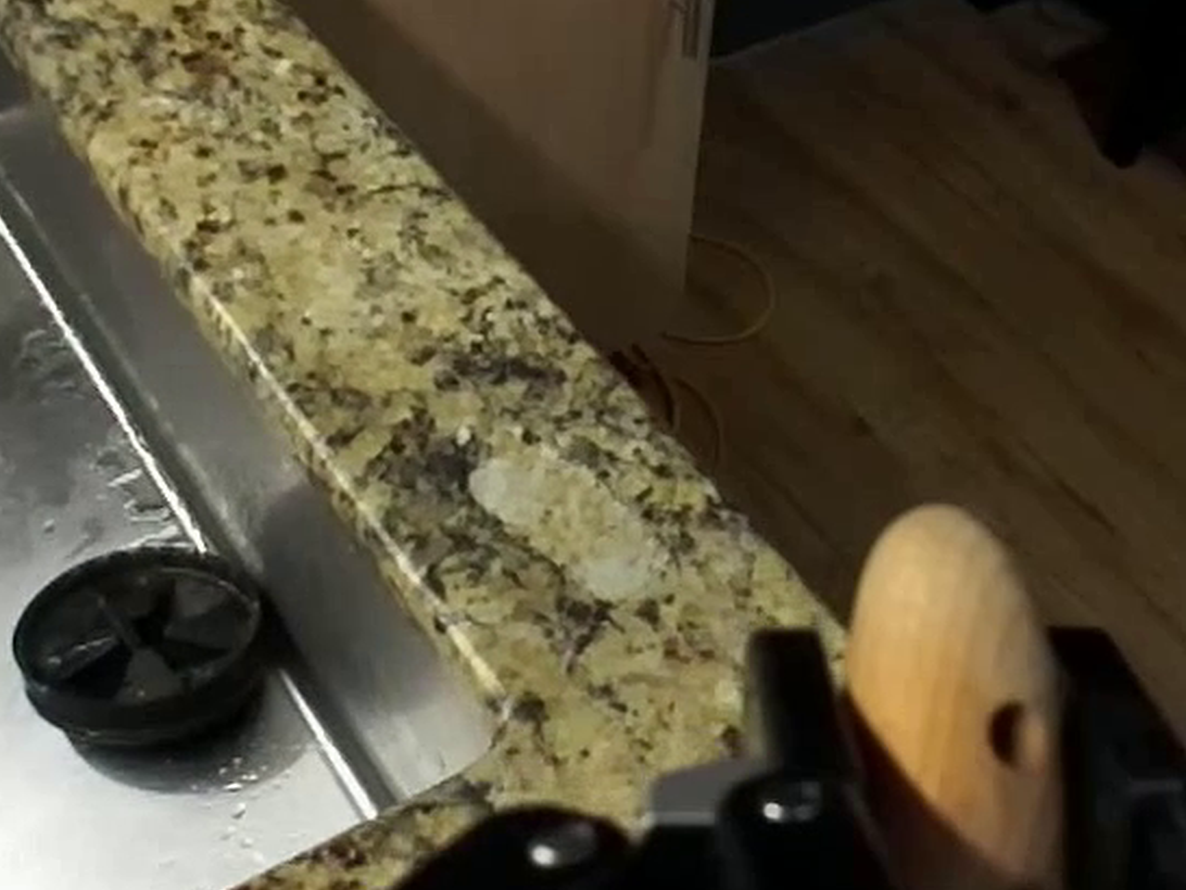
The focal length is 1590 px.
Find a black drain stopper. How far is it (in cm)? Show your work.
Location: (137, 630)
Opposite edges: (14, 647), (261, 647)
Span in pixels = 261 - 14 = 247 px
True span ~ 8.5 cm
Depth = focal length * true span / span in pixels = 1590 * 8.5 / 247 = 54.7 cm
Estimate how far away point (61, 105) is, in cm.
53.1
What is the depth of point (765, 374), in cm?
170.8
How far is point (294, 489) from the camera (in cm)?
47.7
